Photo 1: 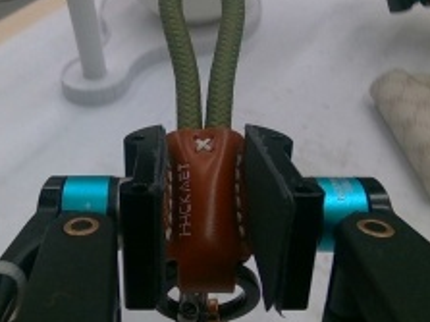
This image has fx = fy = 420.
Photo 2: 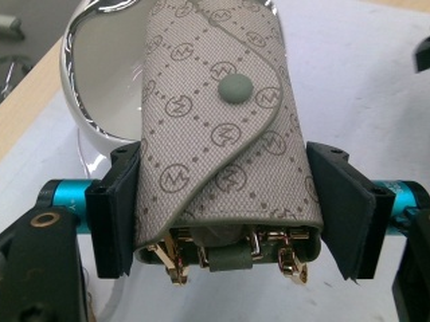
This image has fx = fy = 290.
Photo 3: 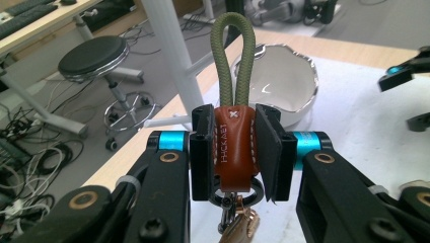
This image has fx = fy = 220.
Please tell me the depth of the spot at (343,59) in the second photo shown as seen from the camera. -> 26.2 cm
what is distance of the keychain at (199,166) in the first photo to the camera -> 10.2 cm
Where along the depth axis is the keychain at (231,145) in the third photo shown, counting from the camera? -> 9.9 cm
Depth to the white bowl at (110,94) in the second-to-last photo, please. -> 16.5 cm
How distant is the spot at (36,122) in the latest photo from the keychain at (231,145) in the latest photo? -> 187.4 cm
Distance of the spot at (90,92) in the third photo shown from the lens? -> 169.7 cm
